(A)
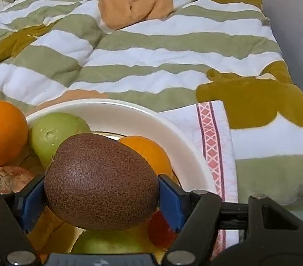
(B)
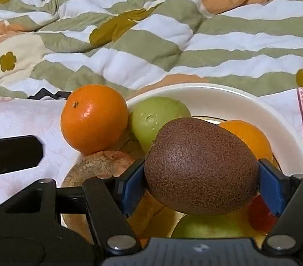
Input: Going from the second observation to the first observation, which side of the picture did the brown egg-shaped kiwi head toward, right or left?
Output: Left.
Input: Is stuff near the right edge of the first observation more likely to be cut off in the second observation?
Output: Yes.
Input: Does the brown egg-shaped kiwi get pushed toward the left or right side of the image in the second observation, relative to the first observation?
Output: Right.
